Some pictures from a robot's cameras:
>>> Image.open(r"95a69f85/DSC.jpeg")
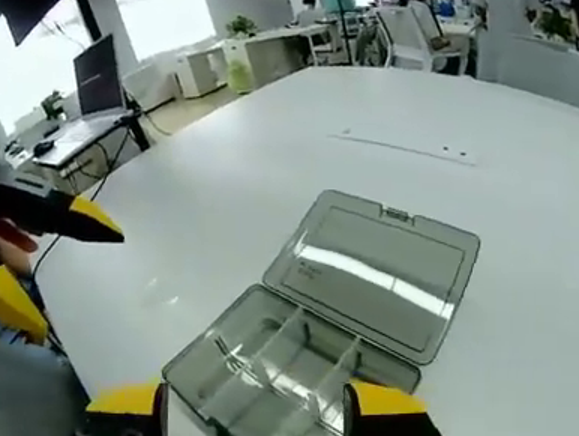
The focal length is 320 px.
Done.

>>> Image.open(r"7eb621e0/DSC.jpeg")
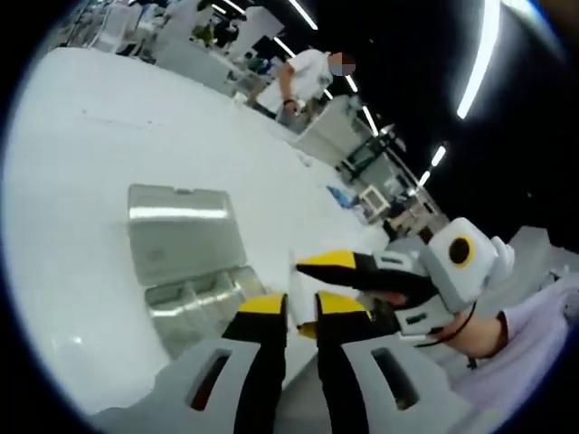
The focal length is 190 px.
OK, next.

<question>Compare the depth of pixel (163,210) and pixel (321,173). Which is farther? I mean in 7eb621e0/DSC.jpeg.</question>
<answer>pixel (321,173)</answer>
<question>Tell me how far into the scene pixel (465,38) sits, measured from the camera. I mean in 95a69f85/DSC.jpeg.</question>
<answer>approximately 1.90 metres</answer>
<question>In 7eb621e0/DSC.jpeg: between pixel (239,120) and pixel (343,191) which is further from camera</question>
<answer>pixel (343,191)</answer>
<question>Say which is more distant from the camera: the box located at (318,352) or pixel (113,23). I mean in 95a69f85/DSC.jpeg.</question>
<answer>pixel (113,23)</answer>
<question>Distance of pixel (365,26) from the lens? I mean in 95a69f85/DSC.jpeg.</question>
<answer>approximately 3.99 metres</answer>
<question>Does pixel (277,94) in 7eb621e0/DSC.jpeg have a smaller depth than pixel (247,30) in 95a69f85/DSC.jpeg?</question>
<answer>yes</answer>
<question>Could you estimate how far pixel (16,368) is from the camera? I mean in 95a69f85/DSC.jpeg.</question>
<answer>approximately 0.20 metres</answer>
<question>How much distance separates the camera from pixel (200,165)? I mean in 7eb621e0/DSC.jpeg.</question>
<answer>approximately 0.40 metres</answer>
